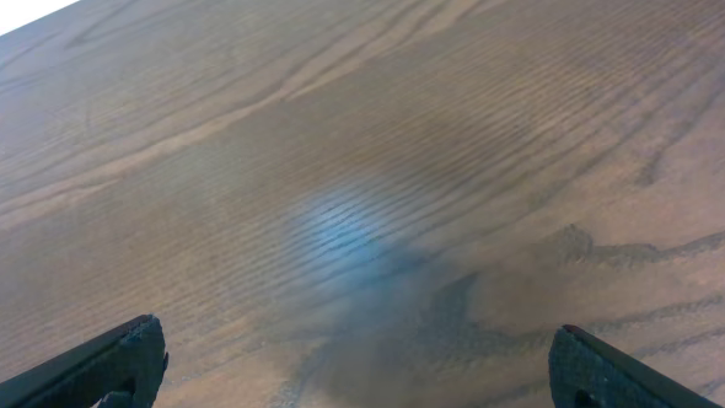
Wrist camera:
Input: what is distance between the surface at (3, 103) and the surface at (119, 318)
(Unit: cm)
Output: Around 32.2 centimetres
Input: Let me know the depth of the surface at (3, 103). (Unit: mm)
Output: Around 393 millimetres
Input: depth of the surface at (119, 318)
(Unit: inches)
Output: Around 9.0 inches
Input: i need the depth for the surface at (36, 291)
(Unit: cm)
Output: Around 25.3 centimetres
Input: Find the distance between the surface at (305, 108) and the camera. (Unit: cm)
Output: Around 28.9 centimetres
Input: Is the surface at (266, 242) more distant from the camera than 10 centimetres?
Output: Yes
